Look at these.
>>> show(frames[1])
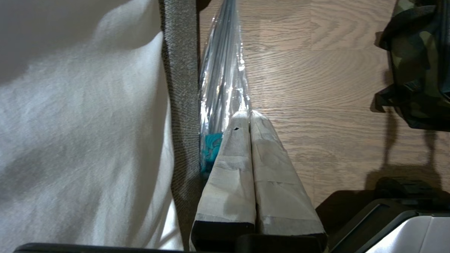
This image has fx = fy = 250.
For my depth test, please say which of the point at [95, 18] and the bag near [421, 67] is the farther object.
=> The bag near [421, 67].
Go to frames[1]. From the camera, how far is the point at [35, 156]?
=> 9.4cm.
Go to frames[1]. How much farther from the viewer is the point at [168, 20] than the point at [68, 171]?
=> 17.5cm.
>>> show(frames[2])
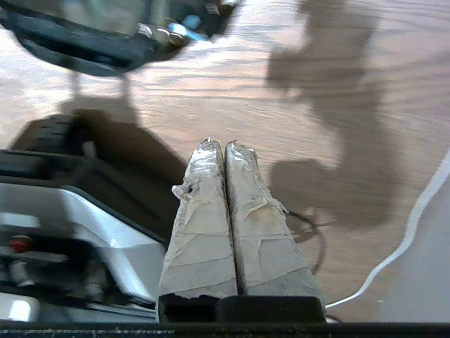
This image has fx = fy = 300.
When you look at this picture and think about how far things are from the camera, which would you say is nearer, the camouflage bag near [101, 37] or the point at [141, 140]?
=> The camouflage bag near [101, 37].
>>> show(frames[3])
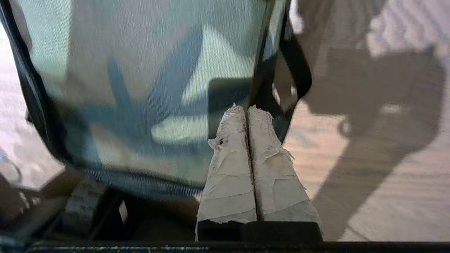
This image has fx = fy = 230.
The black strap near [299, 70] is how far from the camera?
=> 30.8cm.
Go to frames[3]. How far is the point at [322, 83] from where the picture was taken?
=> 31.5cm.
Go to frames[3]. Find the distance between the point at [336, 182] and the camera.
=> 40.9cm.
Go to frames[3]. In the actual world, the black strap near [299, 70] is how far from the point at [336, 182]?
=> 22.7cm.
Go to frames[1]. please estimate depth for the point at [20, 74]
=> 9.3cm.
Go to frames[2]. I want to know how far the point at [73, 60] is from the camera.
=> 37.6cm.
